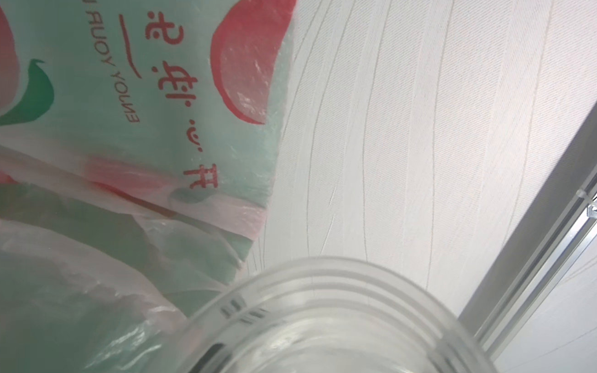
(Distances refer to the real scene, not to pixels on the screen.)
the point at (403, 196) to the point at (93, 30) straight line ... 41.3 cm.
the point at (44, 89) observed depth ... 15.5 cm.
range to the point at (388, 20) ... 38.0 cm.
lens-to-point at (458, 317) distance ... 50.3 cm.
